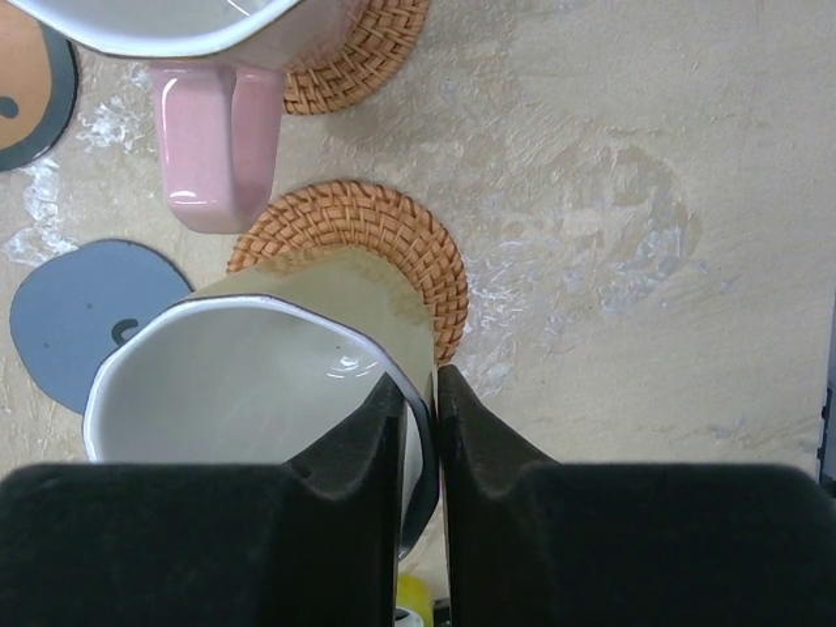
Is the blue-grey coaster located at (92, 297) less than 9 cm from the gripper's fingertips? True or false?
false
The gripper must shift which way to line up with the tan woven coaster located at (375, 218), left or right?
left
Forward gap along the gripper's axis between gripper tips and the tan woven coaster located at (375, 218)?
8.7 cm
